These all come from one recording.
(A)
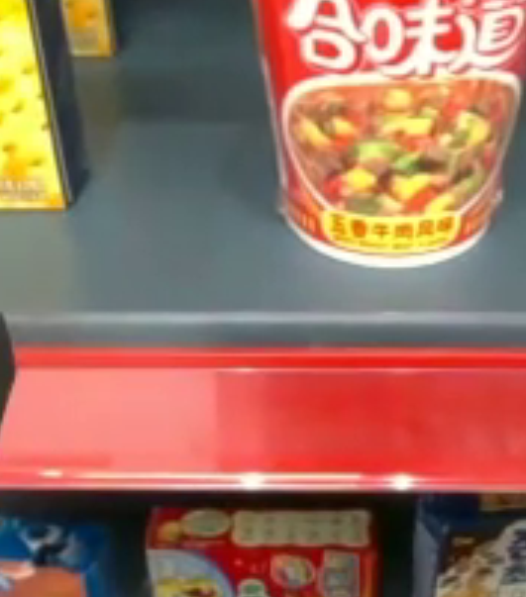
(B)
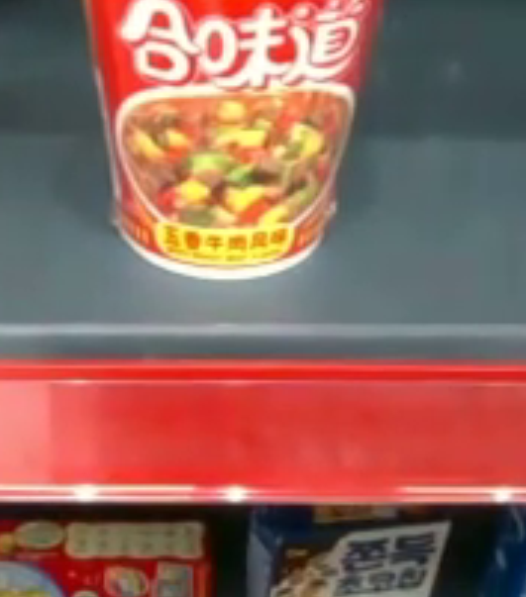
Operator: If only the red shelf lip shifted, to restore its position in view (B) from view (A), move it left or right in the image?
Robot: Left.
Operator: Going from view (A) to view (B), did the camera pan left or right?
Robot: Right.
